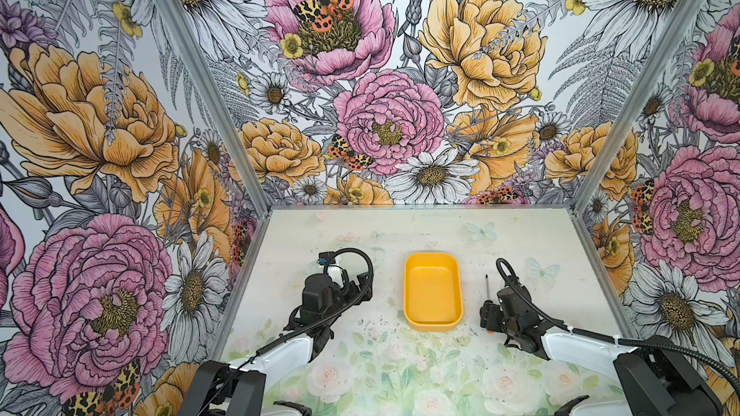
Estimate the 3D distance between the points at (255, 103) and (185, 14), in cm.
24.2
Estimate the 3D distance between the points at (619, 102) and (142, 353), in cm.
137.9
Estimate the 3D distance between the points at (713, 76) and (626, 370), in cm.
71.0
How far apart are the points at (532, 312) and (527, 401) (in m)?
0.256
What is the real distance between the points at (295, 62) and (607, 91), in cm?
87.8
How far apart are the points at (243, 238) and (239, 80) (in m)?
0.503
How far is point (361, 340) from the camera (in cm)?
91.3
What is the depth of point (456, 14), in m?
0.806
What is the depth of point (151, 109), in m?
0.723
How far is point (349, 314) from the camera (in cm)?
95.6
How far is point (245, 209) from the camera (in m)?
1.157
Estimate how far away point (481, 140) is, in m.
1.068
